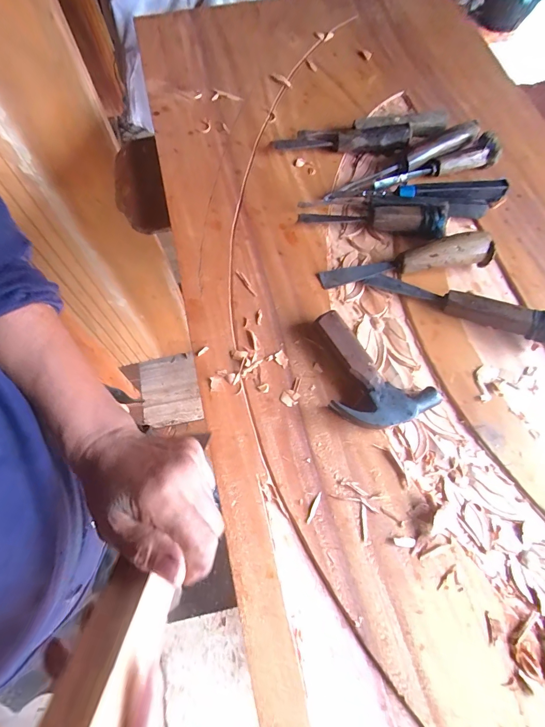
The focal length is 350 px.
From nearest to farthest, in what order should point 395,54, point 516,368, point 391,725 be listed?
1. point 391,725
2. point 516,368
3. point 395,54

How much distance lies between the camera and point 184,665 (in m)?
1.063

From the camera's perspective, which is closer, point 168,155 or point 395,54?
point 168,155

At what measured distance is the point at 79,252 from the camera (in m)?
0.877

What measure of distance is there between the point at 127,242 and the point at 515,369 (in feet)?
2.817

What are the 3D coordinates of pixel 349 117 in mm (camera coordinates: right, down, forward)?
(130, -414, 597)

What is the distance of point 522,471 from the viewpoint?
0.367m

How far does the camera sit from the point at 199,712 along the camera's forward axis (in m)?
1.016

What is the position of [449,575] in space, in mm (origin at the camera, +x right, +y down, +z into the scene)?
(166, 199, 334)

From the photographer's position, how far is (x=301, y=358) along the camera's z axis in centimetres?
41.3

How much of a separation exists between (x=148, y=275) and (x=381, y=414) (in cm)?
83.7

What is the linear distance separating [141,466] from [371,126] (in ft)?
1.832

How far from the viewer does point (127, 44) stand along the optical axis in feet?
2.517

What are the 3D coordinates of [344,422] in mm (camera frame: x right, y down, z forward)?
(78, 64, 385)

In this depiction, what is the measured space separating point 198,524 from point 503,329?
0.390m

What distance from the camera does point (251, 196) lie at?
49.0 centimetres

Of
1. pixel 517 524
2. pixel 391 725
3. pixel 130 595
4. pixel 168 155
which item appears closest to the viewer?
pixel 130 595

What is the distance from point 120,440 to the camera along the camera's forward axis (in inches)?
11.70

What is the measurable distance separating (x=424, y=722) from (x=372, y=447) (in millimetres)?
226

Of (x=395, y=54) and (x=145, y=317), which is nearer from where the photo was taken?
(x=395, y=54)

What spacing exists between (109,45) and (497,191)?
186.5cm

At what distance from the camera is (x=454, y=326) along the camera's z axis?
0.425 meters

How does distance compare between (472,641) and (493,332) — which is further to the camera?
(493,332)
